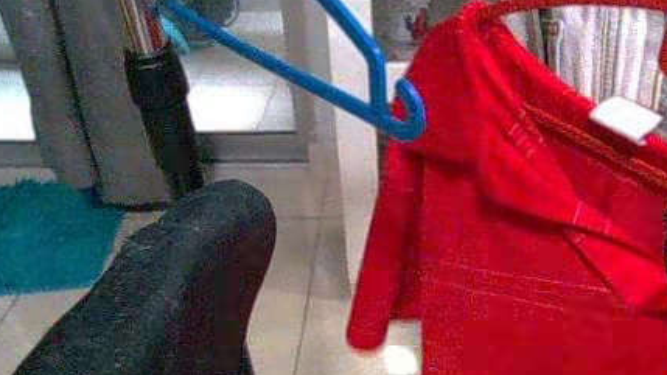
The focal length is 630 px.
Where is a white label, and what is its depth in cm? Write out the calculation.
Pixel: (630, 120)
Edges: (598, 103), (652, 131)
Span in the image = √((652 − 598)² + (131 − 103)²) = 61 px
True span ≈ 2.7 cm
Distance from the camera = focal length × true span / span in the image = 630 × 2.7 / 61 = 27.9 cm
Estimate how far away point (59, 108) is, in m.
1.115
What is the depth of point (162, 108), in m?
0.382
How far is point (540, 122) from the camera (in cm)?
31.2
